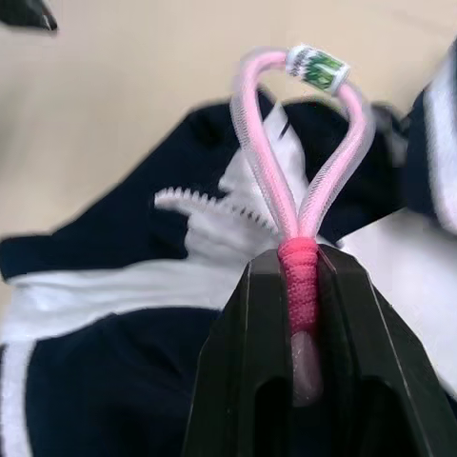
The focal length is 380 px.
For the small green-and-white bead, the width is 1.0 cm.
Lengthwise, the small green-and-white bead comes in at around 1.9 cm.
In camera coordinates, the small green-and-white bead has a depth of 10.9 cm.
